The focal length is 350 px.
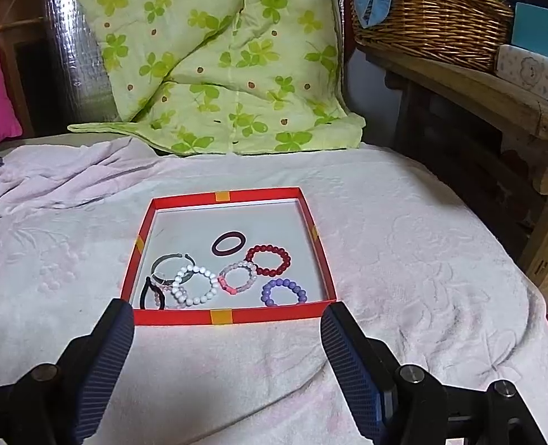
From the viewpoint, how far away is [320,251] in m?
0.484

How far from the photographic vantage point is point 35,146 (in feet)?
2.436

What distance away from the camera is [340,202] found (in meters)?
0.634

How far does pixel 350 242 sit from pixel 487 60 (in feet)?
1.871

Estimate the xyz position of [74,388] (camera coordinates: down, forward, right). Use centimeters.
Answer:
(4.1, 6.6, -4.7)

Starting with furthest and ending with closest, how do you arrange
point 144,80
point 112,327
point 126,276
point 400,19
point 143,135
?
point 144,80 → point 143,135 → point 400,19 → point 126,276 → point 112,327

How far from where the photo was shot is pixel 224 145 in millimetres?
836

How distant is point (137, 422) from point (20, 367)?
0.179m

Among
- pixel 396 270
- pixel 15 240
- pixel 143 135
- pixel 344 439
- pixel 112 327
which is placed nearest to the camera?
pixel 112 327

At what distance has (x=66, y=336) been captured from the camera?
1.213ft

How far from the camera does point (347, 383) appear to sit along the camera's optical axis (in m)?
0.092

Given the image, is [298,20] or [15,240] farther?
[298,20]

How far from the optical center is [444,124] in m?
0.997

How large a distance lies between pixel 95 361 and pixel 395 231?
1.794ft

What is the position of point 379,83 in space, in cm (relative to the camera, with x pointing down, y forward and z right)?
(-49.4, 112.9, 39.5)

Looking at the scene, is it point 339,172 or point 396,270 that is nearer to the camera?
point 396,270

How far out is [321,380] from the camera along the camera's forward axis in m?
0.332

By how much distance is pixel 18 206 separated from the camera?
0.643 m

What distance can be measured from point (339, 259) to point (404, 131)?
882 millimetres

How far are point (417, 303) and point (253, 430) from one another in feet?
0.883

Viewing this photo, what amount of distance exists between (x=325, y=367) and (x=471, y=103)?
1.748ft

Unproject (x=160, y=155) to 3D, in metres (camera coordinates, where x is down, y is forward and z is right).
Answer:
(-0.176, 0.849, -0.293)
